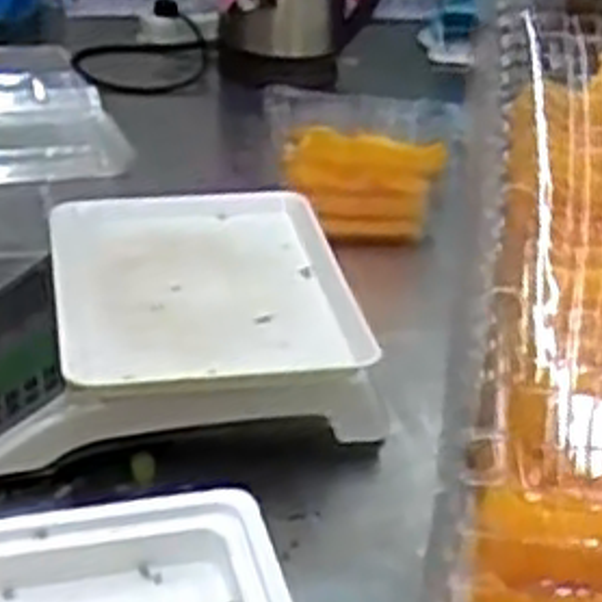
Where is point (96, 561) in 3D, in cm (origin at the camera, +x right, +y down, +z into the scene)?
(-12.2, 15.7, 77.5)

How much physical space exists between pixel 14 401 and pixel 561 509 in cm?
48.0

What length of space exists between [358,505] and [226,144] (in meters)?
0.695

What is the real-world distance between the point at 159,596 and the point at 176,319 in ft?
0.744

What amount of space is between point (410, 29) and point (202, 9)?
279 millimetres

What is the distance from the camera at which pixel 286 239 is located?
1.012 m

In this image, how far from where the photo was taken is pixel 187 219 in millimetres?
1049

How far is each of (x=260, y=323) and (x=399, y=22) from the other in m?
0.879

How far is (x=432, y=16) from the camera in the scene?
1678mm

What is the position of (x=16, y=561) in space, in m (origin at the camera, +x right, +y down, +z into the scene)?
(-0.167, 0.155, 0.768)

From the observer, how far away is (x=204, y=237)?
1.027 metres

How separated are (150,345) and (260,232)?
187mm

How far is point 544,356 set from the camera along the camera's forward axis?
0.537m

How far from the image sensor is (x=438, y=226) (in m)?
1.201

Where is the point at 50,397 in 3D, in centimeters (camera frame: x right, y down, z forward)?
(-16.4, 6.4, 85.6)

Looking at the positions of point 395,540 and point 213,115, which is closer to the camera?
point 395,540

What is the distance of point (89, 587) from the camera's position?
2.520 ft

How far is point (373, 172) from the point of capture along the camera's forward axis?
1.200 meters

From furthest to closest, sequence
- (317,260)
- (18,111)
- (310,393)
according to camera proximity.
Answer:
(18,111)
(317,260)
(310,393)

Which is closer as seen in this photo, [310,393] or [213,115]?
[310,393]

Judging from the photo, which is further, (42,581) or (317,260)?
(317,260)

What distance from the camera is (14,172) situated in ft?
4.322

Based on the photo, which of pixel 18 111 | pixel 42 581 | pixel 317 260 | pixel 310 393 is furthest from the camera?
pixel 18 111
